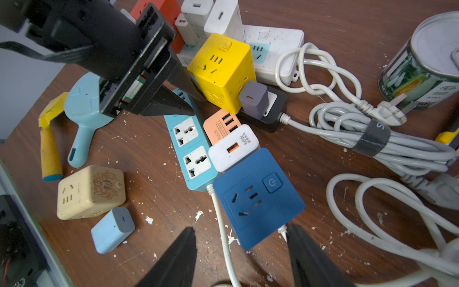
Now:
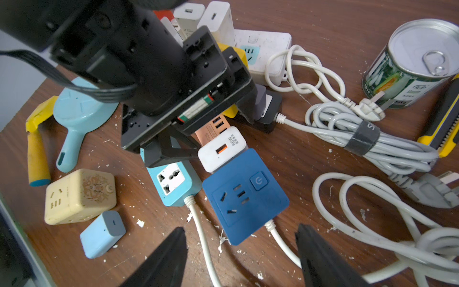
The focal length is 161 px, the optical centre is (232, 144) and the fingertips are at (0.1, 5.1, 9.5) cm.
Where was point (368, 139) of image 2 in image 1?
[378, 140]
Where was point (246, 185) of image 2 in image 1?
[258, 187]
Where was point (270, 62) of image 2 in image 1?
[281, 61]
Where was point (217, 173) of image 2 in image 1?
[228, 173]
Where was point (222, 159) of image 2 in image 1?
[233, 158]
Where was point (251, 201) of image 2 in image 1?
[264, 204]
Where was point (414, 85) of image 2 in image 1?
[442, 86]
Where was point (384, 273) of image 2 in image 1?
[404, 283]
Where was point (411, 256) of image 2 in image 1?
[437, 267]
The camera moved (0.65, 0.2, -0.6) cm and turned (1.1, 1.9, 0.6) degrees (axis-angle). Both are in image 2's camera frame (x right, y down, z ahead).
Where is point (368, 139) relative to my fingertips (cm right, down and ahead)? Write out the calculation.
Same point in image 1: (378, 140)
Lens distortion: small
Without the rotation = (378, 140) rotated by (-1.1, -1.9, -0.6) degrees = (368, 142)
Parallax in y = 142 − 139 = 3 px, too small to triangulate
Estimated depth ≈ 18.7 cm
Right of the camera = (x − centre x) × depth ÷ focal length = (368 − 232) × 18.7 ÷ 161 = 15.8 cm
Down from the camera = (y − centre y) × depth ÷ focal length = (139 − 144) × 18.7 ÷ 161 = -0.6 cm
From the fingertips = (right, down, depth) − fingertips = (15.8, -0.6, 18.7) − (0.1, 5.1, 9.5) = (15.7, -5.7, 9.2) cm
Would closing now pinch that exact spot? no
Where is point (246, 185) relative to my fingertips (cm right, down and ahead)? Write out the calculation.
Same point in image 1: (258, 187)
Lens distortion: small
Without the rotation = (258, 187) rotated by (-1.1, -1.9, -0.6) degrees = (253, 190)
Parallax in x = 253 − 246 = 7 px, too small to triangulate
Estimated depth ≈ 14.8 cm
Right of the camera ≈ 1.2 cm
Down from the camera ≈ 3.5 cm
From the fingertips = (right, down, depth) − fingertips = (1.2, 3.5, 14.8) − (0.1, 5.1, 9.5) = (1.1, -1.6, 5.3) cm
Would closing now pinch that exact spot? no
